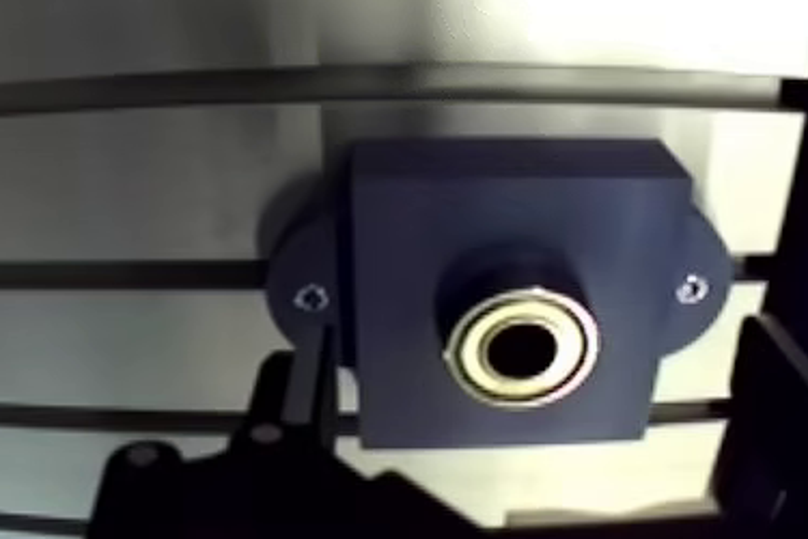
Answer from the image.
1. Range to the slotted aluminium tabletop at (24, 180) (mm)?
Approximately 196 mm.
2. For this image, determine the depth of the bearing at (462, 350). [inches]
The bearing at (462, 350) sits about 7.2 in away.
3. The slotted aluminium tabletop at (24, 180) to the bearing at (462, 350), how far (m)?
0.117 m or so.
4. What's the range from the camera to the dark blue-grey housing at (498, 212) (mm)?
It's about 175 mm away.
